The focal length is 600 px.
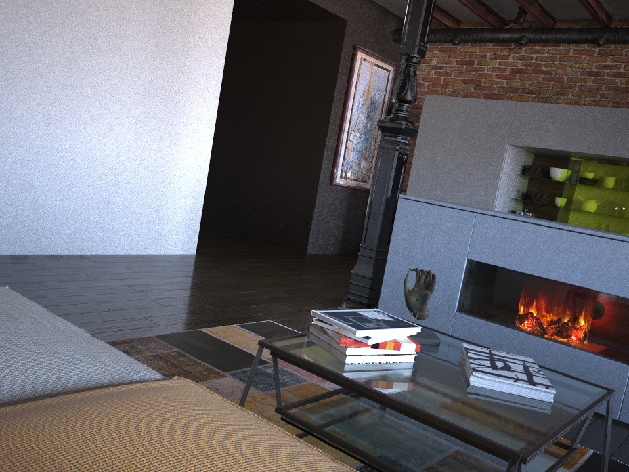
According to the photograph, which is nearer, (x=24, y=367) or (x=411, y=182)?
(x=24, y=367)

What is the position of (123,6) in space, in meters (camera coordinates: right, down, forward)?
(-1.33, -1.60, 4.22)

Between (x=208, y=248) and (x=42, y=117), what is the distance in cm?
203

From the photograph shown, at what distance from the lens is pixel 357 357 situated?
5.30ft

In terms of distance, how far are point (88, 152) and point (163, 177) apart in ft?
2.21

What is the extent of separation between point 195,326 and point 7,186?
1.74m

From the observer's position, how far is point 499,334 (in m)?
3.09

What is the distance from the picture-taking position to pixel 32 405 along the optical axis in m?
1.10

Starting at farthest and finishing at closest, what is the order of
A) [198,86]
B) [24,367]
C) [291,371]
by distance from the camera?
[198,86], [291,371], [24,367]

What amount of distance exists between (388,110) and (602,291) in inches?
179

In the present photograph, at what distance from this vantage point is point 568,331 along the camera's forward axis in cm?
290

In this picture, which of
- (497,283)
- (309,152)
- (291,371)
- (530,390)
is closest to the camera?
(530,390)

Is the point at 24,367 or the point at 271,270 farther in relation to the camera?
the point at 271,270

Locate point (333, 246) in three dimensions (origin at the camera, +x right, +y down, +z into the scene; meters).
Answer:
(0.21, 0.12, 6.70)

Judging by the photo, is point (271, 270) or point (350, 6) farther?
point (350, 6)

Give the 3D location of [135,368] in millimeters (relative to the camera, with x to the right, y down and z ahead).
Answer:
(-433, 320, 1451)

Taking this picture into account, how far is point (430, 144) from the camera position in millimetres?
5925

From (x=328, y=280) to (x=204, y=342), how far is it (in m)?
2.30

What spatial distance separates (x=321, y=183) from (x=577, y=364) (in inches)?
151

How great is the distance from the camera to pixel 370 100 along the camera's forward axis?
6.59 m

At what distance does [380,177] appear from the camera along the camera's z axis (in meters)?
3.78

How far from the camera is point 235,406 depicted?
1.32 m

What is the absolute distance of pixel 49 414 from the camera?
104 cm
